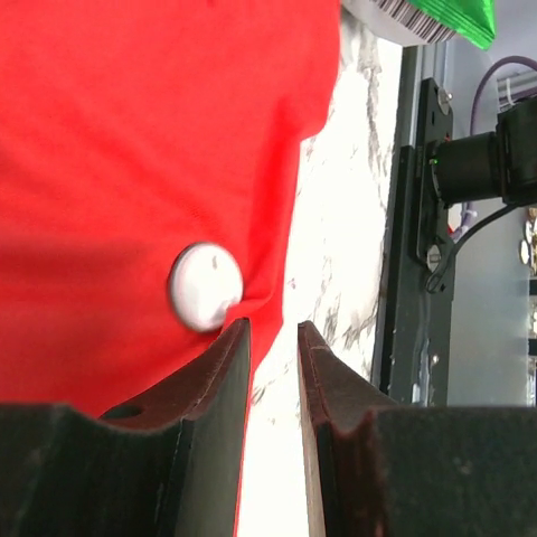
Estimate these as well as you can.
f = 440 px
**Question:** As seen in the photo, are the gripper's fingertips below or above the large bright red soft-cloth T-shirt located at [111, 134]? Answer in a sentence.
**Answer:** In the photo, the gripper's fingertips are below the large bright red soft-cloth T-shirt located at [111, 134].

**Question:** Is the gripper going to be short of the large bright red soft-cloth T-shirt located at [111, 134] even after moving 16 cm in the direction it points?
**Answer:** No

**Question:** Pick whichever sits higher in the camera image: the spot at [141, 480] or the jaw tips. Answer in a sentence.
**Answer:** The jaw tips are higher in the camera image.

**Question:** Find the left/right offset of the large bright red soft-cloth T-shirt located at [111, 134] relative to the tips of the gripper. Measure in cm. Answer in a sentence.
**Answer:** Centering the tool tip on the large bright red soft-cloth T-shirt located at [111, 134] calls for a sideways translation of 6.5 cm to the left.

